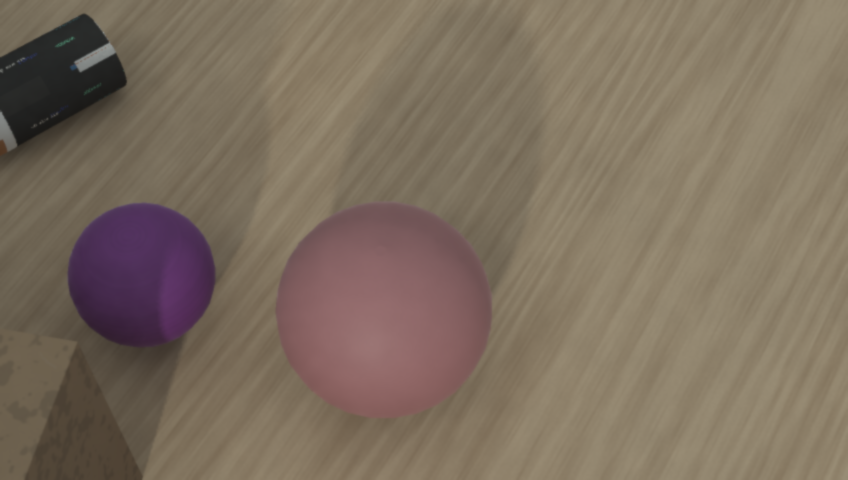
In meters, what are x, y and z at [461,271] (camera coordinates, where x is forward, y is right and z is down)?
(0.318, 0.009, 0.008)

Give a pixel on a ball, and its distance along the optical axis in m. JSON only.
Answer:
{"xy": [384, 309], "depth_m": 0.307}

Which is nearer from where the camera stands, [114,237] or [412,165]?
[114,237]

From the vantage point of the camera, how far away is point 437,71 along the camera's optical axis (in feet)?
1.369

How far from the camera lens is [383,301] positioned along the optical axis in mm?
307

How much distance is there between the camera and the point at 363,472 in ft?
1.118

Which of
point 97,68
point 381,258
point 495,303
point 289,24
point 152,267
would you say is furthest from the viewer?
point 289,24

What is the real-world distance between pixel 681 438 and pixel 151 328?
145 millimetres

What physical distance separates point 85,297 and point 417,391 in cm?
9.3

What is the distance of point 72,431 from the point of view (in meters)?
0.283

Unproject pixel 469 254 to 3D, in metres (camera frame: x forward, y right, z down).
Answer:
(0.325, 0.012, 0.004)

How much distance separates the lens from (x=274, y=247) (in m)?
0.380

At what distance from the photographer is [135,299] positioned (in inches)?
13.11

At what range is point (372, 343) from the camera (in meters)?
0.308

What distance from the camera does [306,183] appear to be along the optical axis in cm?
39.3

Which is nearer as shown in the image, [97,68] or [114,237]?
[114,237]

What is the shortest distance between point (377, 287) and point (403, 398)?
0.030m
